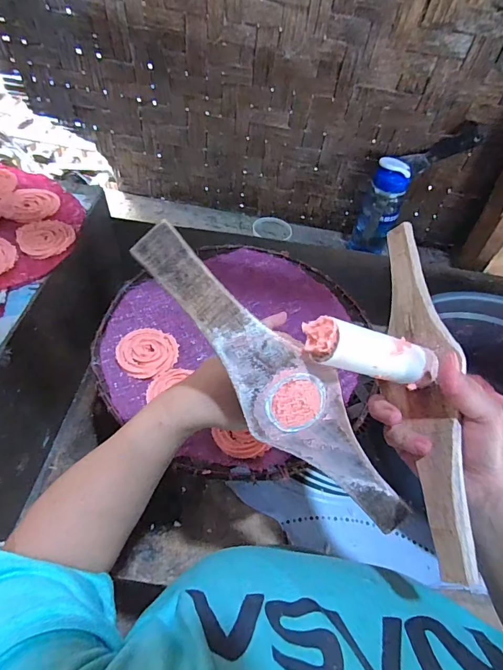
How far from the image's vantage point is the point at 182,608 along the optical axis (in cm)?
26.6

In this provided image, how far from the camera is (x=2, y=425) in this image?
1.682 feet

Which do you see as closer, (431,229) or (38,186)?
(38,186)

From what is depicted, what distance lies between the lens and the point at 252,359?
26.2cm

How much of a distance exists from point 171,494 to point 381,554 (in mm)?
327

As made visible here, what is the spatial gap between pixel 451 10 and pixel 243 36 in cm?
30.5

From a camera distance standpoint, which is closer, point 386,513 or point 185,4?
point 386,513

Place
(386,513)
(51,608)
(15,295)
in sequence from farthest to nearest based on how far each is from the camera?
(15,295), (386,513), (51,608)

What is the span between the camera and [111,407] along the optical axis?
48.1 cm

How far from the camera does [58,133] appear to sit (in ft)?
3.330

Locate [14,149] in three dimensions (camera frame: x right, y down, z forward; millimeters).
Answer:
(-574, -452, 961)

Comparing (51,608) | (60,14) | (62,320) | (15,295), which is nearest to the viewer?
(51,608)

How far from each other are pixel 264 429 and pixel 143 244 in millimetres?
146

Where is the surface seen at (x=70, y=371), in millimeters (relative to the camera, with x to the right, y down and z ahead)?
(-301, 61, 658)

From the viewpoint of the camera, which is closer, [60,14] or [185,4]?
[185,4]

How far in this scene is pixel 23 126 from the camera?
100.9 centimetres

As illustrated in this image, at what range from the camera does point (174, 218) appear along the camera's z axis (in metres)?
0.880

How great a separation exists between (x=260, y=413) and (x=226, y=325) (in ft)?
0.222

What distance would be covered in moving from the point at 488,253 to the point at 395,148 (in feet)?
0.923

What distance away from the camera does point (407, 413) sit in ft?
1.034

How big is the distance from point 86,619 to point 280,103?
765mm

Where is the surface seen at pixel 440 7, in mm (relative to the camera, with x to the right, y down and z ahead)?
(267, -463, 559)

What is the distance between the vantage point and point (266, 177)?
833 mm
